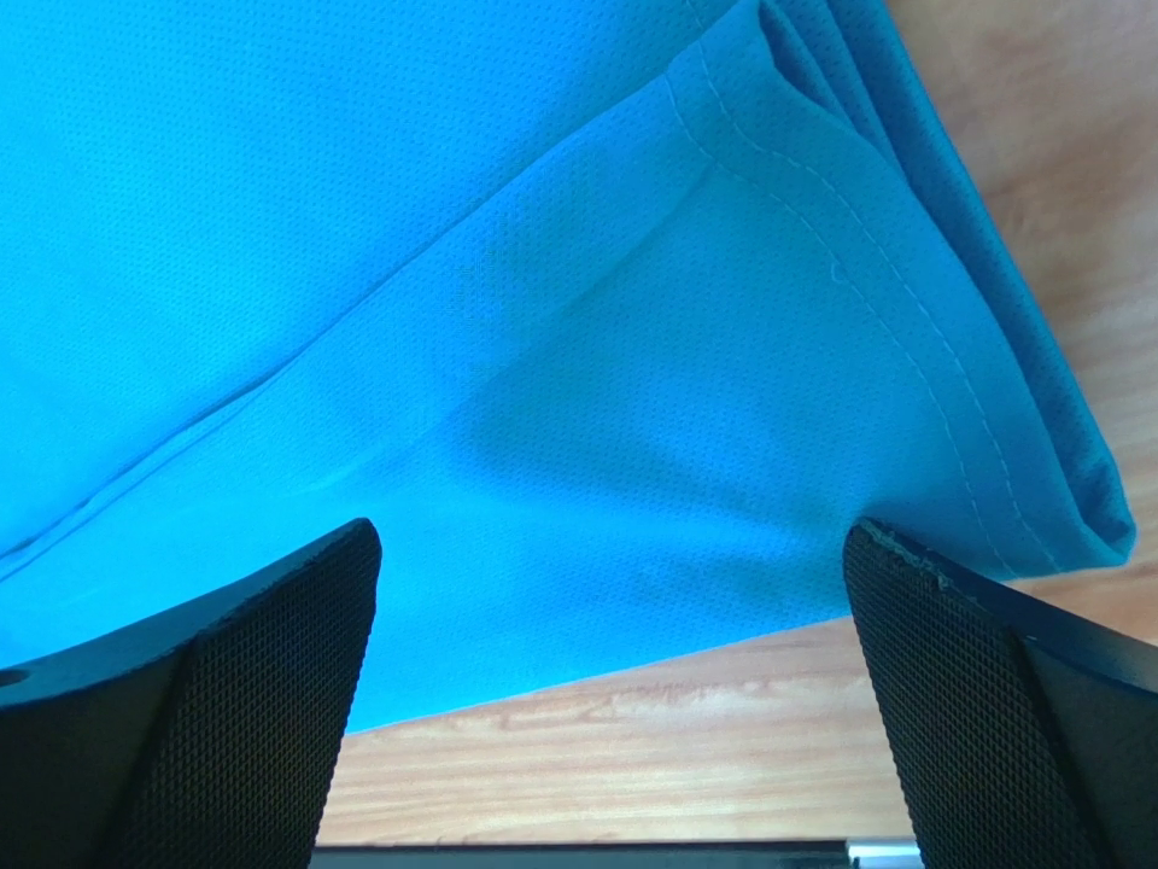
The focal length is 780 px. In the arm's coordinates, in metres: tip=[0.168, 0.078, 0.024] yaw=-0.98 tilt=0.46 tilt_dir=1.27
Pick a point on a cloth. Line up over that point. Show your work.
Cloth: at (525, 279)
Spot straight below the gripper: (628, 499)
Offset right in the picture ≈ -0.020 m
Offset up in the picture ≈ 0.044 m
Picture right, in the arm's axes = (cos(yaw), sin(yaw)) = (cos(-0.98), sin(-0.98)) = (0.557, -0.830)
Picture up, in the arm's axes = (-sin(yaw), cos(yaw)) = (0.830, 0.557)
Move = offset right · picture right + offset up · picture up = -0.020 · (0.557, -0.830) + 0.044 · (0.830, 0.557) = (0.025, 0.041) m
Goal = tip + move = (0.168, 0.078) + (0.025, 0.041) = (0.193, 0.119) m
Length of the move = √(0.025² + 0.041²) = 0.048 m
Lined up already (within 0.02 m)? 0.048 ≥ 0.02, so no
